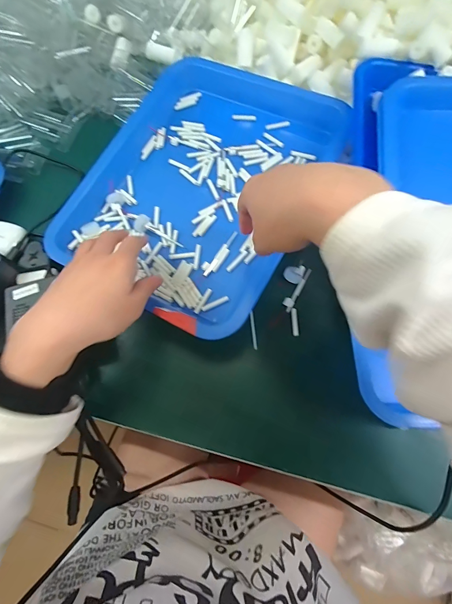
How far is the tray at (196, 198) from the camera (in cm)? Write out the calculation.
Endpoints: (291, 85), (158, 317)
Physical size ~ 32.5 cm
Apparent size = sqrt((291 - 158)**2 + (317 - 85)**2) = 267 px
Focal length ~ 320 px
Depth = focal length * physical size / apparent size = 320 * 32.5 / 267 = 39.0 cm
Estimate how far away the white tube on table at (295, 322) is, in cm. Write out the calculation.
Endpoints: (293, 308), (296, 336)
Physical size ~ 3.2 cm
Apparent size = sqrt((296 - 293)**2 + (336 - 308)**2) = 28 px
Depth = focal length * physical size / apparent size = 320 * 3.2 / 28 = 36.6 cm
